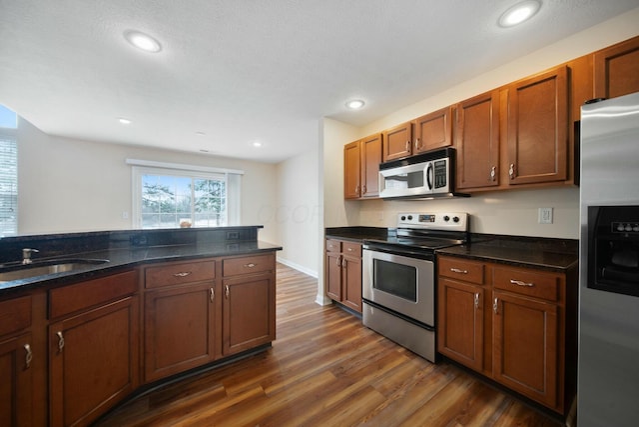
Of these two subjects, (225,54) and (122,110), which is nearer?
(225,54)

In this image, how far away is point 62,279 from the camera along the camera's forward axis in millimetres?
1137

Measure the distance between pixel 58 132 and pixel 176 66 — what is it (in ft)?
10.6

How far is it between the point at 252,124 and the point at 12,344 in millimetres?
3005

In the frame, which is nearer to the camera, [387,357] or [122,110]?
[387,357]

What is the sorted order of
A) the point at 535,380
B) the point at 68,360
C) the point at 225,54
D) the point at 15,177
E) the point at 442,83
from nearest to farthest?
1. the point at 68,360
2. the point at 535,380
3. the point at 225,54
4. the point at 442,83
5. the point at 15,177

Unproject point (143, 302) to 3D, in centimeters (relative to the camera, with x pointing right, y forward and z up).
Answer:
(-115, 155, -58)

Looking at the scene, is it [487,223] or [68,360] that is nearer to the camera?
[68,360]

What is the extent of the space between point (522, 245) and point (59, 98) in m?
4.76

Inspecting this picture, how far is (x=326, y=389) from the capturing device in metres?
1.64

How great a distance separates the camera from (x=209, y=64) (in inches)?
78.7

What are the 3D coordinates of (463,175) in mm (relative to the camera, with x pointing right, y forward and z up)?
(1275, 2096, 335)

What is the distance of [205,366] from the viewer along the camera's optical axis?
183cm

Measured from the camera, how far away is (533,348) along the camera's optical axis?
4.68ft

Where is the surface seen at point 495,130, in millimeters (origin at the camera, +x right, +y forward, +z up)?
(1398, 1882, 657)

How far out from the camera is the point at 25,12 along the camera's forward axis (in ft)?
4.74

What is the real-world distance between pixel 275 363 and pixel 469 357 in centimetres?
148

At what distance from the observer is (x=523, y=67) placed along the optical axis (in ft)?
6.42

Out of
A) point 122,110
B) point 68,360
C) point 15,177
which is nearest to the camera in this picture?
point 68,360

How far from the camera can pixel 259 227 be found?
7.86ft

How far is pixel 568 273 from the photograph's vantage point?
133cm

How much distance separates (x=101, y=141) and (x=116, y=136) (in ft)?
1.73

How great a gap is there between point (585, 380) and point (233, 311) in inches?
83.8
